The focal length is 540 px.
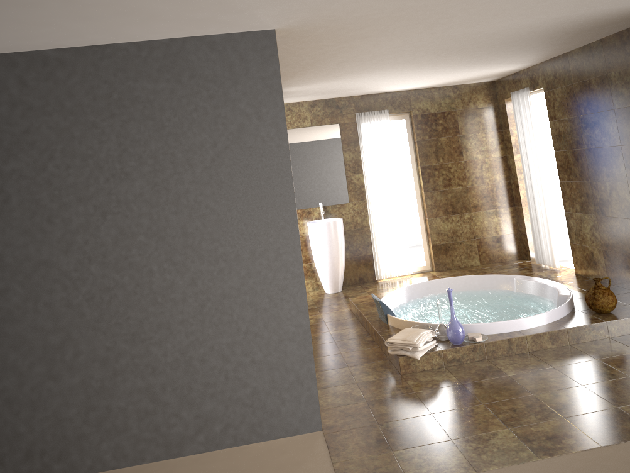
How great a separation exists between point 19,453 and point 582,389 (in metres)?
3.37

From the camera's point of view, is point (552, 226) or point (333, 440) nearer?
point (333, 440)

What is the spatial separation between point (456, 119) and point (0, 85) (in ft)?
19.2

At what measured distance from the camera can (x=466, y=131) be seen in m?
7.49

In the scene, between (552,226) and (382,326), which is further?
(552,226)

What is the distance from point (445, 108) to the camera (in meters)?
7.42

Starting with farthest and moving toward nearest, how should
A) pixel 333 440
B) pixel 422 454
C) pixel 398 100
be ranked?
pixel 398 100 → pixel 333 440 → pixel 422 454

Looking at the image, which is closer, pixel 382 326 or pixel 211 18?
pixel 211 18

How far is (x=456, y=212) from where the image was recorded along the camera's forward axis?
7.59m

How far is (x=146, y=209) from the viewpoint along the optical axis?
337 centimetres

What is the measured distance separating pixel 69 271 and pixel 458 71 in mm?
4725

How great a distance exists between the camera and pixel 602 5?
3.75 meters

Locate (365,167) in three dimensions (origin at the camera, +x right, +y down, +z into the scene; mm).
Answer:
(681, -916, 7330)

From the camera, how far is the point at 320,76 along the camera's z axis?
537 cm

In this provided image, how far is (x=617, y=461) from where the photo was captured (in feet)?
9.61

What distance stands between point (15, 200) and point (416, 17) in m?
2.79

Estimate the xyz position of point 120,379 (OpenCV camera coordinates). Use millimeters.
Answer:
(-1143, 813, 3461)

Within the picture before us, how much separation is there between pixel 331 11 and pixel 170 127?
4.05ft

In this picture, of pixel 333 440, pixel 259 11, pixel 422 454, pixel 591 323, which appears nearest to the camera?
pixel 259 11

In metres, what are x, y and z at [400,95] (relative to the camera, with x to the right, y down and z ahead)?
(1.19, -1.92, 7.33)

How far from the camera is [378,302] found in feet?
16.9

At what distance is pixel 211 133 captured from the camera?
337cm

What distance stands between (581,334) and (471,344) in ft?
2.90
